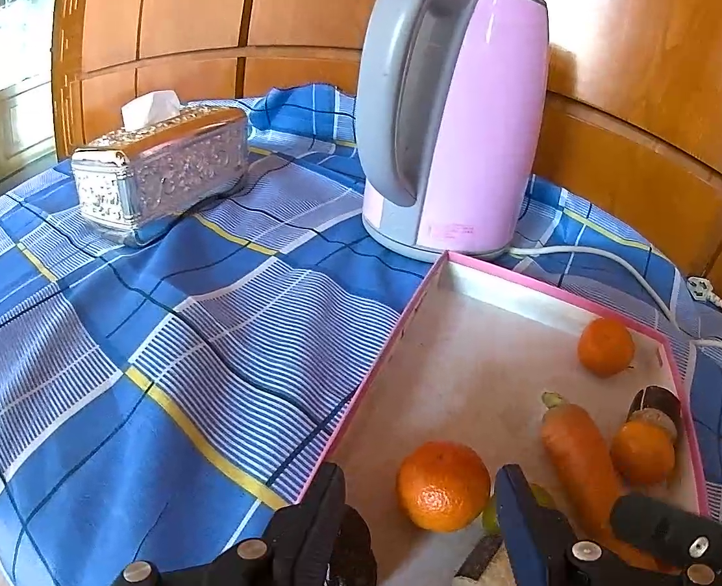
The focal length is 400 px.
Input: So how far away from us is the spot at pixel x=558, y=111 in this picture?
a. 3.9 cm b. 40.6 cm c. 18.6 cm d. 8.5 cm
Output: b
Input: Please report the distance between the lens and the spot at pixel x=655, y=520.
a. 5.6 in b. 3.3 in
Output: b
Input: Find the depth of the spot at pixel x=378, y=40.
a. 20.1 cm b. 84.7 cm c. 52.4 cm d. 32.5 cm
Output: a
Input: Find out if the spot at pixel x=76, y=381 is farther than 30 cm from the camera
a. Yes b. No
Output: b
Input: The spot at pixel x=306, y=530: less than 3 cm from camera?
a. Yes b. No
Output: b
